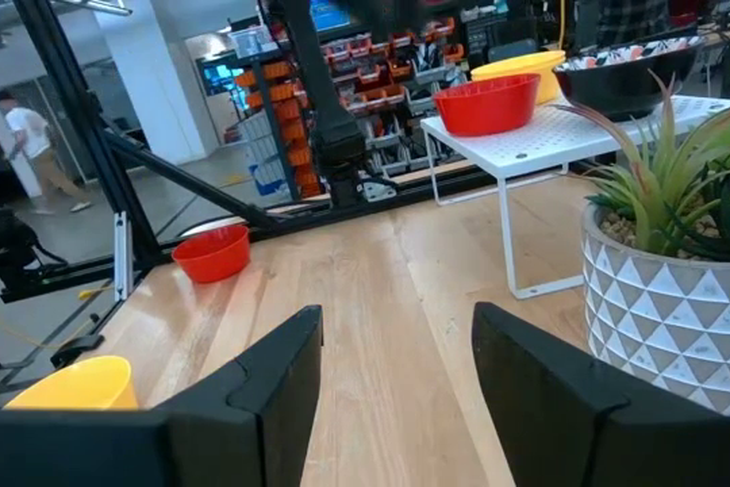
Q1. If this photo were flipped left to right, which half would the part of the yellow bowl seen at [89, 386] appear in, left or right?
A1. right

Q2. To separate the potted plant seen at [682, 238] from the gripper, is it good advice to move the potted plant toward the camera image's left?
A2. no

Q3. Would cropping away the right half of the photo leave the potted plant in it?
A3. no

